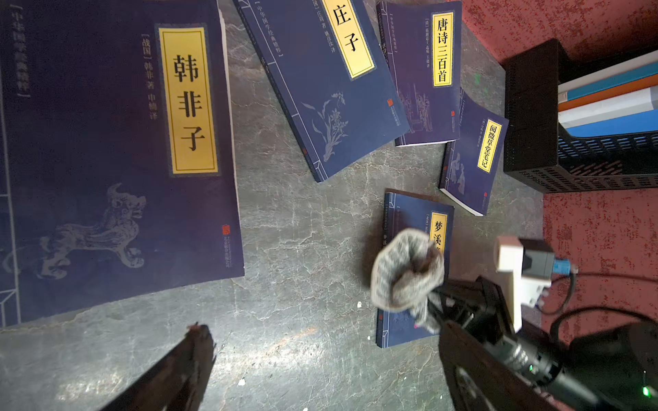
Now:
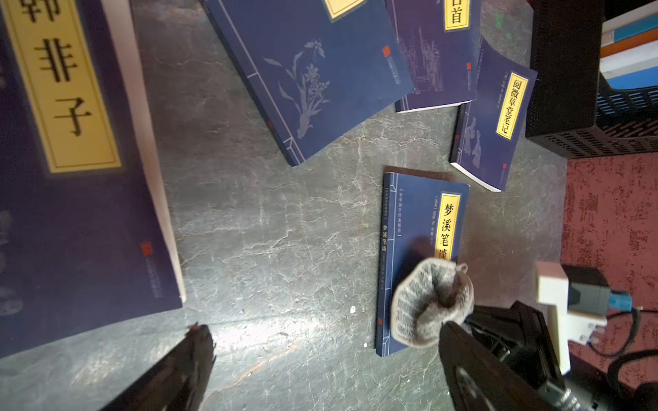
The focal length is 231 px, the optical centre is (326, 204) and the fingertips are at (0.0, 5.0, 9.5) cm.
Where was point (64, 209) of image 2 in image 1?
[177, 198]
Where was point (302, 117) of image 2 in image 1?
[327, 146]
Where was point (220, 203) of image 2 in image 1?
[265, 206]
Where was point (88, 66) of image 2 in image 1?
[208, 108]
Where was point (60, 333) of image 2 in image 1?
[163, 286]
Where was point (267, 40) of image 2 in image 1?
[306, 91]
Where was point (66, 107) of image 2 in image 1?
[189, 132]
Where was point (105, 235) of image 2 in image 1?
[200, 218]
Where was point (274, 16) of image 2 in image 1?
[312, 75]
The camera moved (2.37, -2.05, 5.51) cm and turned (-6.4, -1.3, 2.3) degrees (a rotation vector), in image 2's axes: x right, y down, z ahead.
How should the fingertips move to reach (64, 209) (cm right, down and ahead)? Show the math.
In image 1: (177, 198)
Lens distortion: small
With the camera's turn undone = (177, 198) rotated by (6.4, 1.3, -2.3) degrees = (183, 178)
Disparity in x = 183 - 64 = 119 px
Pixels from centre = 183 - 326 = -143 px
Depth = (focal length × move right - pixels from centre × move ahead) / disparity = (231 × 2.37 - (-143) × 5.51) / 119 = (547.47 - (-787.93)) / 119 = 1335.4 / 119 = 11.2 cm
Right of the camera = (x - centre x) × depth / focal length = (64 - 326) × 11.2 / 231 = -12.7 cm
Down from the camera = (y - centre y) × depth / focal length = (209 - 204) × 11.2 / 231 = 0.2 cm
Offset = (right, down, depth) - fingertips = (-12.7, 0.2, 11.2) - (0.0, 5.0, 9.5) = (-12.7, -4.8, 1.7) cm
Between the fingers? no
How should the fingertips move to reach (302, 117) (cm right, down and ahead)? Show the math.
In image 1: (327, 146)
Lens distortion: small
With the camera's turn undone = (327, 146) rotated by (6.4, 1.3, -2.3) degrees = (329, 118)
Disparity in x = 329 - 302 = 27 px
Pixels from centre = 329 - 326 = 3 px
Depth = (focal length × move right - pixels from centre × move ahead) / disparity = (231 × 2.37 - 3 × 5.51) / 27 = (547.47 - 16.53) / 27 = 530.94 / 27 = 19.7 cm
Right of the camera ≈ -2.0 cm
Down from the camera ≈ -6.8 cm
Offset = (right, down, depth) - fingertips = (-2.0, -6.8, 19.7) - (0.0, 5.0, 9.5) = (-2.0, -11.8, 10.2) cm
Between the fingers? no
